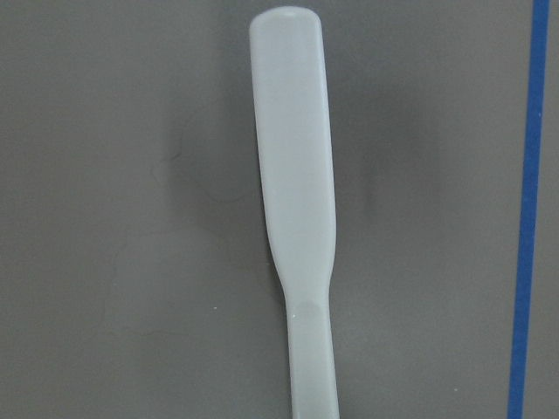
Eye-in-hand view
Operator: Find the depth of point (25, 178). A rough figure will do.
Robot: Approx. 28 cm
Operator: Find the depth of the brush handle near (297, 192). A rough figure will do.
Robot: Approx. 23 cm
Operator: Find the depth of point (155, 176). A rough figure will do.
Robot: Approx. 28 cm
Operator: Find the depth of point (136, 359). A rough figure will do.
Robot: Approx. 29 cm
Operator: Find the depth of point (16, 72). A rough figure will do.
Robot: Approx. 27 cm
